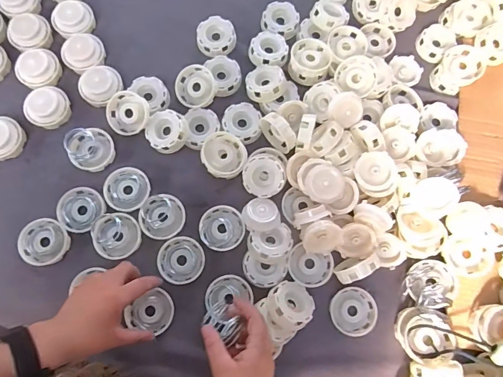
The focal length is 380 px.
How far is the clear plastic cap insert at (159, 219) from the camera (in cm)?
53.2
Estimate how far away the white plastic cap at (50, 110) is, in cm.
55.1
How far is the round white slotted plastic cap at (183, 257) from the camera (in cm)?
52.1
